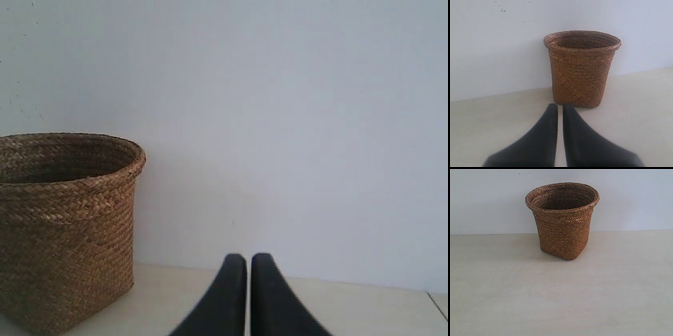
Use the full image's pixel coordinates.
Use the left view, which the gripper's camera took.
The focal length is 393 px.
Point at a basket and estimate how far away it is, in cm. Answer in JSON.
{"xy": [64, 228], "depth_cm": 49.1}
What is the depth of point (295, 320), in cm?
8.0
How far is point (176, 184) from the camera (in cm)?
69.3
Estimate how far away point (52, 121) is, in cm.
65.9
